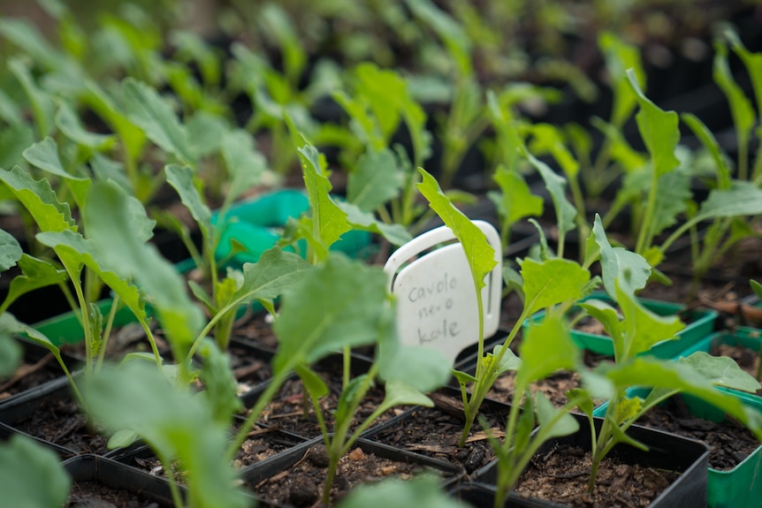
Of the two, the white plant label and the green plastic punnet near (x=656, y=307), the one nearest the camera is the white plant label.
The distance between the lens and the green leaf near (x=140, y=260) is 473 mm.
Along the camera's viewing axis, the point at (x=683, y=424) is 677 mm out.
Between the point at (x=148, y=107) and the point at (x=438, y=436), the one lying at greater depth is the point at (x=148, y=107).
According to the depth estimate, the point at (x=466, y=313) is 688 mm from the camera.
